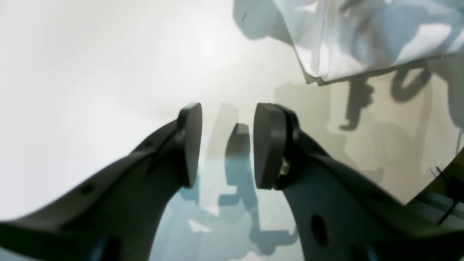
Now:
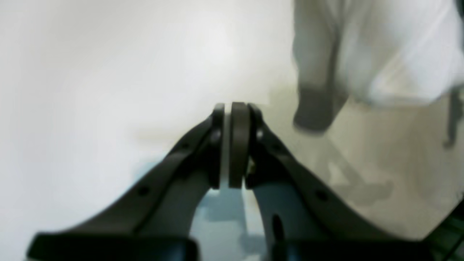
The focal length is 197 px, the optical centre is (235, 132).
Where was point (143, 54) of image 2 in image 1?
[115, 61]
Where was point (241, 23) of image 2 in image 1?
[203, 27]
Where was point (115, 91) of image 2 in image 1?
[93, 97]
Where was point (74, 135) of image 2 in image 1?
[60, 138]
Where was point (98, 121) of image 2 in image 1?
[80, 125]
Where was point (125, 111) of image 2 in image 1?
[103, 114]
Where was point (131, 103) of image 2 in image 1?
[108, 106]
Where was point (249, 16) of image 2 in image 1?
[210, 21]
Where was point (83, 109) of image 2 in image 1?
[65, 114]
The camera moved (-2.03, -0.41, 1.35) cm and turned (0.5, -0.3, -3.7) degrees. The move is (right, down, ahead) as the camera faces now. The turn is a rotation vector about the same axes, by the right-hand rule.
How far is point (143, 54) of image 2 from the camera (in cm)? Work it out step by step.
Match in image 1: (115, 61)
Lens distortion: small
With the camera's turn undone = (115, 61) rotated by (-0.5, 0.3, 3.7) degrees = (122, 56)
Shift in x = 122 - 143 = -21 px
Pixels from centre = 122 - 235 = -113 px
Depth = (focal length * move right - pixels from centre * move ahead) / shift = (197 * (-2.03) - (-113) * 1.35) / (-21) = (-399.91 - (-152.55)) / (-21) = -247.36 / (-21) = 11.8 cm
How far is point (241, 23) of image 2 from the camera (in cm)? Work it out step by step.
Match in image 1: (203, 27)
Lens distortion: small
With the camera's turn undone = (203, 27) rotated by (-0.5, 0.3, 3.7) degrees = (211, 27)
Shift in x = 211 - 241 = -30 px
Pixels from centre = 211 - 235 = -24 px
Depth = (focal length * move right - pixels from centre * move ahead) / shift = (197 * (-2.03) - (-24) * 1.35) / (-30) = (-399.91 - (-32.4)) / (-30) = -367.51 / (-30) = 12.3 cm
